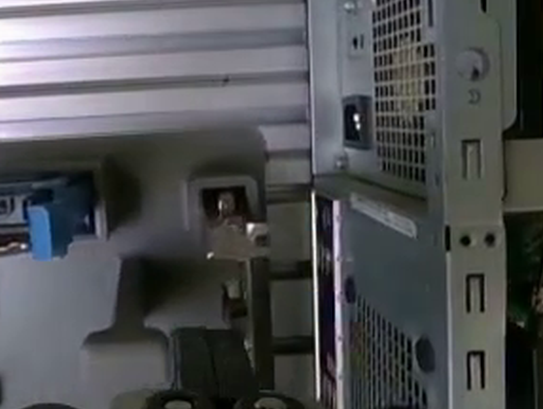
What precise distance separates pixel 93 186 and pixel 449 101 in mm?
172

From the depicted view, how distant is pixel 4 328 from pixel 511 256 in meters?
0.26

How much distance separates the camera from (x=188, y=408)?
117 millimetres

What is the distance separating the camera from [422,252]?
0.791 ft

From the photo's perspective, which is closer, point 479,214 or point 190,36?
point 479,214

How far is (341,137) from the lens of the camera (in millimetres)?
370

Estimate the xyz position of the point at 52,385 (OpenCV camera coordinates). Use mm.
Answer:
(-111, 91, 372)

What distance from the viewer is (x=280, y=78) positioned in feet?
1.25

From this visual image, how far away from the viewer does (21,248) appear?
0.22 metres

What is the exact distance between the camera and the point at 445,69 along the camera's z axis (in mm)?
216

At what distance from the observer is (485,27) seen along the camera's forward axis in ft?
0.71

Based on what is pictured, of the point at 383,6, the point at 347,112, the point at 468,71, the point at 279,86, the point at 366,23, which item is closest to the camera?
the point at 468,71

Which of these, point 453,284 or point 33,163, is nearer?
point 453,284

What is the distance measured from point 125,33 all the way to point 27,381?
0.598ft

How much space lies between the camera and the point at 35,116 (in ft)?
1.19

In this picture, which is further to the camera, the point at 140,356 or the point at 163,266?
the point at 163,266

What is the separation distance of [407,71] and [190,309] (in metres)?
0.17

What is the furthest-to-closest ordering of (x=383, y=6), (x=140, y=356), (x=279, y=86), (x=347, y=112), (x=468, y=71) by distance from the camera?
1. (x=279, y=86)
2. (x=347, y=112)
3. (x=383, y=6)
4. (x=140, y=356)
5. (x=468, y=71)

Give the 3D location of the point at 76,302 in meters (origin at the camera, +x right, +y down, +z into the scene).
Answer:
(-0.098, 0.049, 0.369)

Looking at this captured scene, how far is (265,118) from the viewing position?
1.251ft

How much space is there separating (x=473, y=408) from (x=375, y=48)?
151mm

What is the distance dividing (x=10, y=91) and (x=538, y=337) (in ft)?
0.96

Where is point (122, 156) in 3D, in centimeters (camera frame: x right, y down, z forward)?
(-7.5, -2.4, 36.8)
